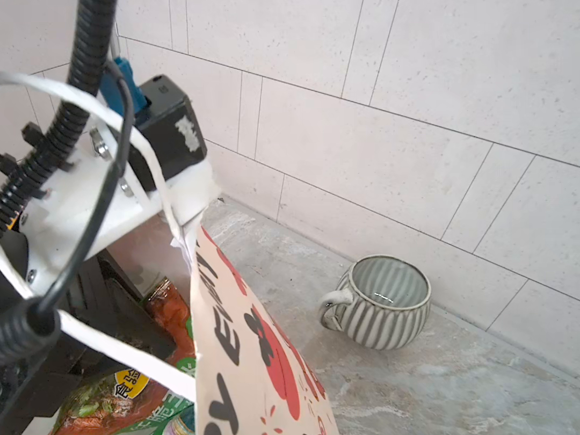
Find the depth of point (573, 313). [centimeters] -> About 48.2 cm
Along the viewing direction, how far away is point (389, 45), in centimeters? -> About 46.9 cm
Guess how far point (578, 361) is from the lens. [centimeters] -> About 49.9 cm
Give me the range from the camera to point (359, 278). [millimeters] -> About 479 mm
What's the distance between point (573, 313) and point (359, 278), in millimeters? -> About 227 mm
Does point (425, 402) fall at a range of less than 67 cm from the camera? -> Yep
